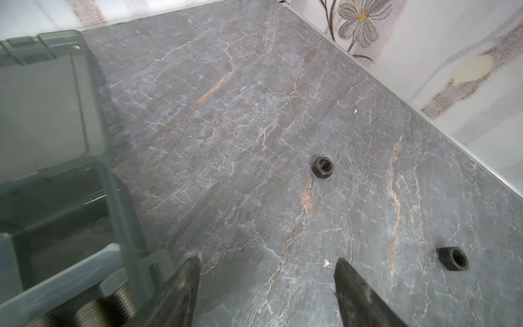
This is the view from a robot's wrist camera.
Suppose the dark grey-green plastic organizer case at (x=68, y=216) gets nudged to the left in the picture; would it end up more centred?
no
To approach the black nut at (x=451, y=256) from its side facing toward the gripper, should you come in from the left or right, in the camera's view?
left
